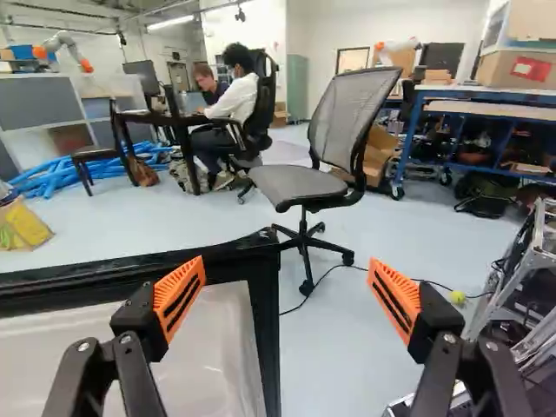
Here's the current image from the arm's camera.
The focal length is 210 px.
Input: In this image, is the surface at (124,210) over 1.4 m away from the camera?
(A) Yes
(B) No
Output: A
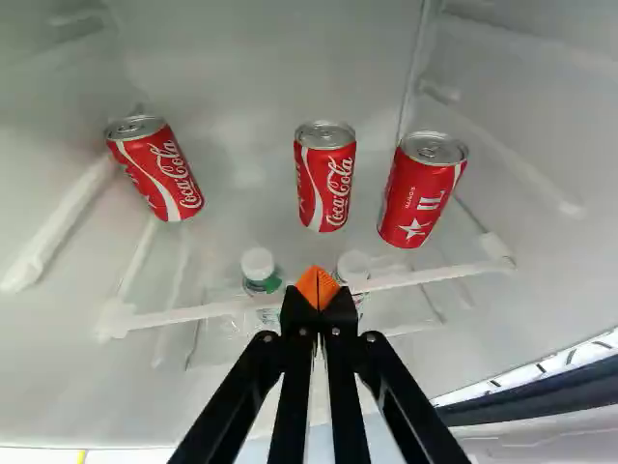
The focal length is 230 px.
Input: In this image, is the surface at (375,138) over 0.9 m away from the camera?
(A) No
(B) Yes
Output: A
